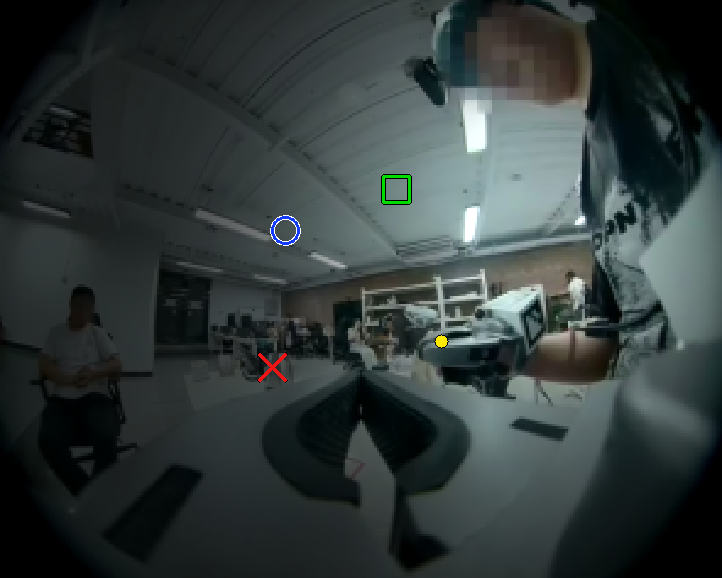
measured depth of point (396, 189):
2.2 m
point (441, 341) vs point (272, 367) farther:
point (272, 367)
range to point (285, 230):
3.1 m
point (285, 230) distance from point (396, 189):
2.2 m
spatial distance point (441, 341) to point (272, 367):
0.9 m
